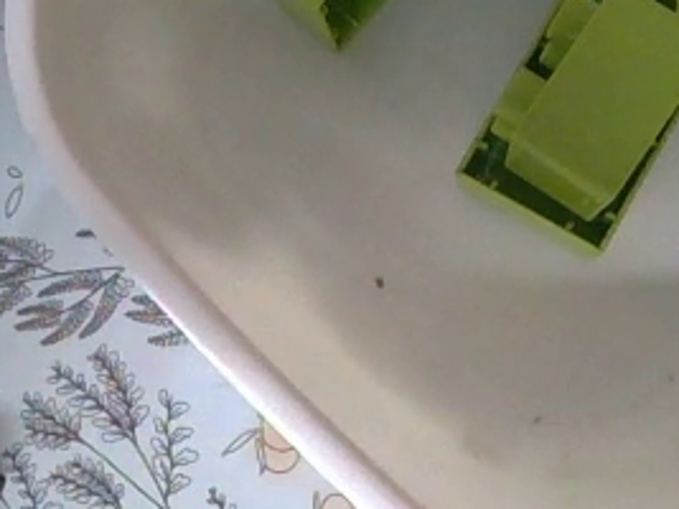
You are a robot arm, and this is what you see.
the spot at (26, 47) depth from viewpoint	163 millimetres
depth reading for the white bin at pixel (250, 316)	170 millimetres
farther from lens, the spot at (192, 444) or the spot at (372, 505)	the spot at (192, 444)
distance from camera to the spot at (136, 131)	187 millimetres
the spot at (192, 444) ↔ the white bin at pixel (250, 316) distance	63 millimetres
